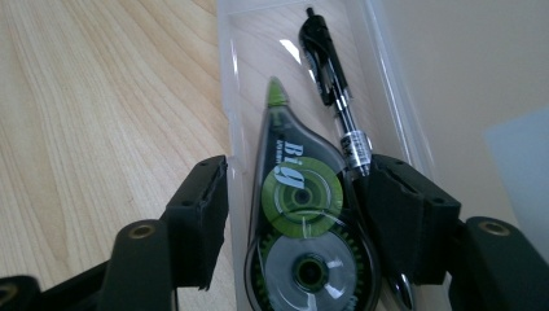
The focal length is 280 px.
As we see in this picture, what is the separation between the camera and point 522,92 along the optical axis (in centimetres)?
13.1

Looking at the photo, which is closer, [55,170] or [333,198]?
[333,198]

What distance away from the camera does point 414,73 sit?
0.14 m

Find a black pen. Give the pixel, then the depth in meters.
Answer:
(334, 78), 0.122 meters

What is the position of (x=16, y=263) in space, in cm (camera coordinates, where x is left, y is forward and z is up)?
(11.8, 12.9, -4.9)

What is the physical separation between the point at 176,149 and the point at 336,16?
0.368 feet

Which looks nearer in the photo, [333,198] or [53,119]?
[333,198]

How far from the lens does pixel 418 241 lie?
70 mm

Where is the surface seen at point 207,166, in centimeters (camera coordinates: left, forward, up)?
(2.2, 9.2, -0.3)

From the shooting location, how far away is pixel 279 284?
82mm

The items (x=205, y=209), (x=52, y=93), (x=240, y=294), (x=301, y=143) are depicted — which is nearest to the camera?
(x=205, y=209)

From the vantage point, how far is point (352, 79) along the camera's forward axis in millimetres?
142

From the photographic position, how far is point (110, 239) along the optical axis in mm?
128

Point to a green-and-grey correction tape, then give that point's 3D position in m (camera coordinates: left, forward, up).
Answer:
[301,219], at (-0.008, 0.086, -0.019)

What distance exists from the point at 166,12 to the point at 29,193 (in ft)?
0.41

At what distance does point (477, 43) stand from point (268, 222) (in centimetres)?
14.1

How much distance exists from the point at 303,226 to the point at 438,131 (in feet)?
0.28

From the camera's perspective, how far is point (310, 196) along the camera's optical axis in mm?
88

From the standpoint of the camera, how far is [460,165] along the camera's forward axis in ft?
0.40
